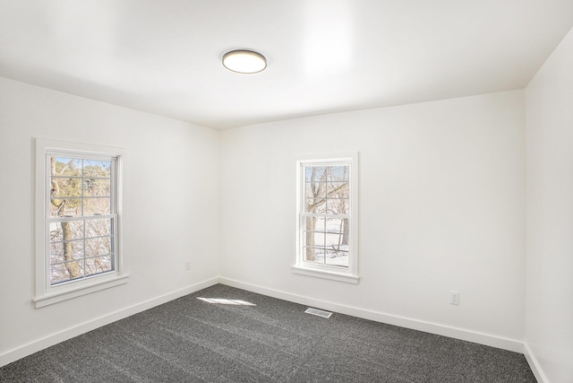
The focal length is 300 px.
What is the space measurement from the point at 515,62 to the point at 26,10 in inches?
123

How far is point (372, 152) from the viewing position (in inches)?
134

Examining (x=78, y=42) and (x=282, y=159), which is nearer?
(x=78, y=42)

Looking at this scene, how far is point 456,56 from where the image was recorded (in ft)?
6.81

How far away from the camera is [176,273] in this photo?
404 cm

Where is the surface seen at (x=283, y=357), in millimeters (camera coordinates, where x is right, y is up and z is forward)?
(-28, -1465, 2609)

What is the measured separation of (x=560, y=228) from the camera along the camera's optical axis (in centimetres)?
193

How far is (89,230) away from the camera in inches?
126

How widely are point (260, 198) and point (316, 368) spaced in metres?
2.36

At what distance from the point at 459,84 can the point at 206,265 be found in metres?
3.93

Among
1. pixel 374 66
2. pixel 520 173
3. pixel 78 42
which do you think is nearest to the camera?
pixel 78 42

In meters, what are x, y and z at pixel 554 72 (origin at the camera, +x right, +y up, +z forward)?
(1.83, 0.81, 2.02)

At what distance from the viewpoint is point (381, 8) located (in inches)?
60.7

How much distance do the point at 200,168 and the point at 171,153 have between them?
533 mm

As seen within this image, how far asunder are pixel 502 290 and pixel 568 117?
1696mm

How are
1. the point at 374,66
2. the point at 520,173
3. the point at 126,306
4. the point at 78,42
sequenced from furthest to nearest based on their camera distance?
the point at 126,306, the point at 520,173, the point at 374,66, the point at 78,42

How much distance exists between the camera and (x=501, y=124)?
2.77 meters

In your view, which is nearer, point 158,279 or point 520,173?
point 520,173

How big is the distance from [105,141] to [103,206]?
2.41ft

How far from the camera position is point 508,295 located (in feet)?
8.98

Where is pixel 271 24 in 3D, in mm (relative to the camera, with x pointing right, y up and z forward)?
(-85, 962, 1705)

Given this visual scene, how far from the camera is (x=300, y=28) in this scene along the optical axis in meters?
1.73

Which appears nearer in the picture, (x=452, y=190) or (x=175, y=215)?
(x=452, y=190)
